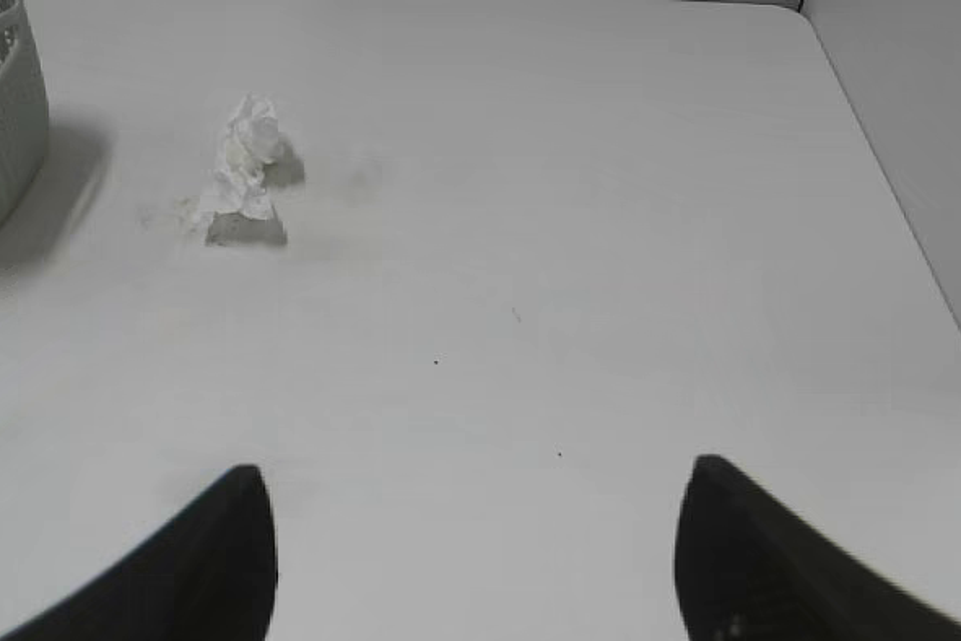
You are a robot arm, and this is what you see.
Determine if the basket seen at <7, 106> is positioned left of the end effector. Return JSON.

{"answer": true}

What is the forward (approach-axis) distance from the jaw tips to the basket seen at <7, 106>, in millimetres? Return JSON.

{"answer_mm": 341}

